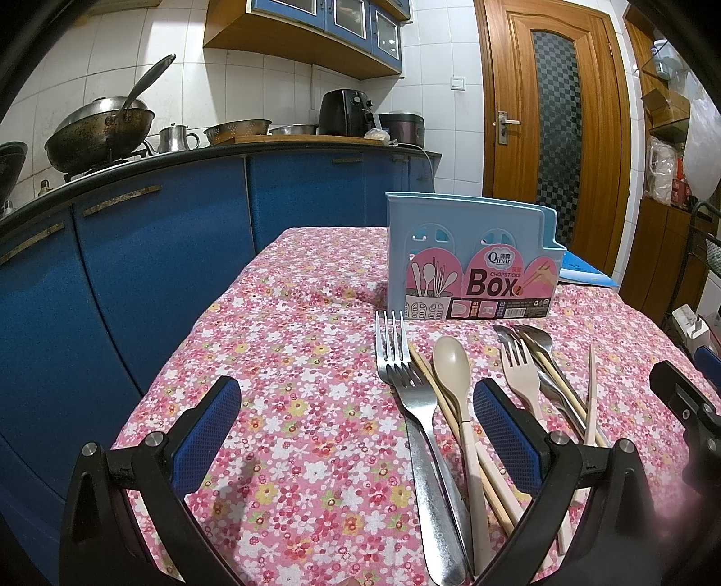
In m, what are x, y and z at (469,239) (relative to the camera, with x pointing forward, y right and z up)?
(0.220, 0.094, 0.053)

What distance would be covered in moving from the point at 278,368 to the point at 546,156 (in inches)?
59.74

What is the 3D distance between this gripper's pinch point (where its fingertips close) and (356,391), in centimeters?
5.4

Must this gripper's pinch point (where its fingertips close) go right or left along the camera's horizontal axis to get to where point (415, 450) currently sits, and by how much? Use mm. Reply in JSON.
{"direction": "right", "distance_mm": 31}

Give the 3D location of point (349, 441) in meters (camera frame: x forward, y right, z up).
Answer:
(0.142, -0.005, -0.079)

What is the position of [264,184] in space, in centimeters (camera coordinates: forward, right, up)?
(56.9, -21.8, 26.8)

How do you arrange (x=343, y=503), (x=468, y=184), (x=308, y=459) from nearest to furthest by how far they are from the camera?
1. (x=343, y=503)
2. (x=308, y=459)
3. (x=468, y=184)

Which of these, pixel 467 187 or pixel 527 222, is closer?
pixel 527 222

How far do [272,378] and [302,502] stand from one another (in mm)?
96

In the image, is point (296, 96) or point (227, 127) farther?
point (296, 96)

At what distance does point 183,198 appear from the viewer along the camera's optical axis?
1.368 feet

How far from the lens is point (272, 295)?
0.30m

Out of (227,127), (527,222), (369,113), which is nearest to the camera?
(527,222)

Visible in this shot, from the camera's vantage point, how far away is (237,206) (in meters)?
0.53

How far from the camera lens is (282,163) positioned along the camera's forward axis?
1.946 ft

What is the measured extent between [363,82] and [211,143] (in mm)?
1274

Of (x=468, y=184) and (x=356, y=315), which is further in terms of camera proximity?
(x=468, y=184)

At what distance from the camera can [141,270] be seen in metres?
0.38

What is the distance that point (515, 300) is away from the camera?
9.55 inches

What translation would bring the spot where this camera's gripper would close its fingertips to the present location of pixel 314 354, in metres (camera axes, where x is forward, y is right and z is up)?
(0.081, -0.035, -0.007)

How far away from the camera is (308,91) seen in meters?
1.11

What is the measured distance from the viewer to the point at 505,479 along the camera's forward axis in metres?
0.11

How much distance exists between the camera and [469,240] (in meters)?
0.22

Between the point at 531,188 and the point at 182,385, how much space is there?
5.027 ft

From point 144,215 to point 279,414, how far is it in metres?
0.44

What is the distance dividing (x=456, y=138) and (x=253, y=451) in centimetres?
165.3

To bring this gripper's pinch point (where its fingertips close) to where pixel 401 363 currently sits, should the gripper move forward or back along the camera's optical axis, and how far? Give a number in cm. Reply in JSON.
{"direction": "forward", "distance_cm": 6.8}
